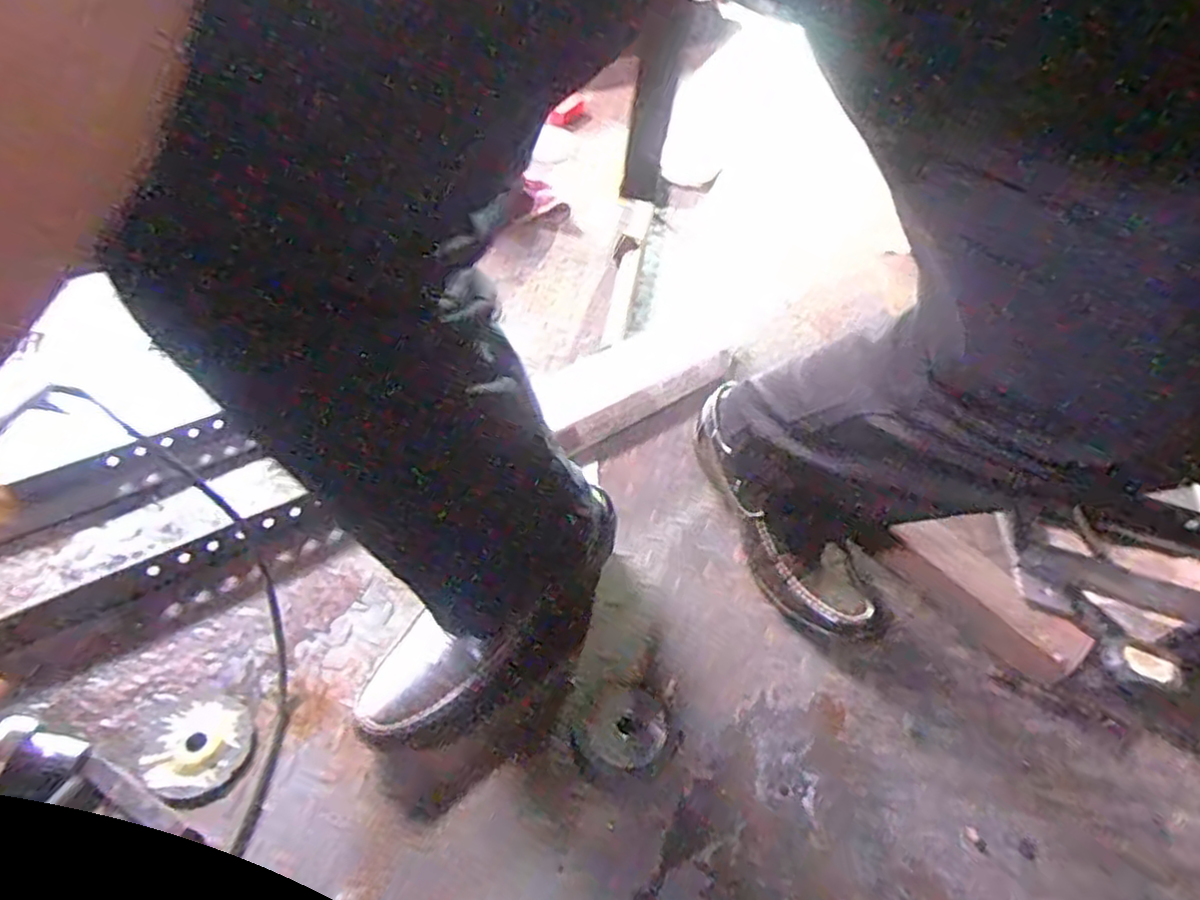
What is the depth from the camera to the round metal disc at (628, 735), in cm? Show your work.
Edges: (573, 729), (670, 729)
Actual size across the line of sight: about 8.2 cm
Apparent size = 670 - 573 = 97 px
Focal length: about 720 px
Distance = focal length * actual size / apparent size = 720 * 8.2 / 97 = 60.9 cm
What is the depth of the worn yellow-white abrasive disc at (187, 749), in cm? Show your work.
Edges: (138, 740), (255, 740)
Actual size across the line of sight: about 9.4 cm
Apparent size = 255 - 138 = 117 px
Distance = focal length * actual size / apparent size = 720 * 9.4 / 117 = 57.8 cm
